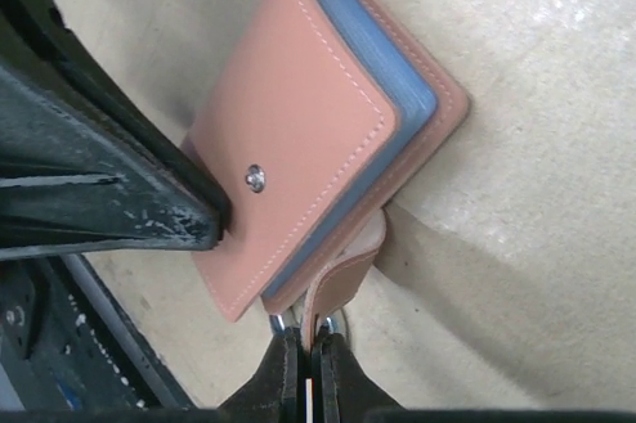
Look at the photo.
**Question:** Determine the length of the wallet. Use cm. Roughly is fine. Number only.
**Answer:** 11

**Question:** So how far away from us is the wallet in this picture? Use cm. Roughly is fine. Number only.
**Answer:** 15

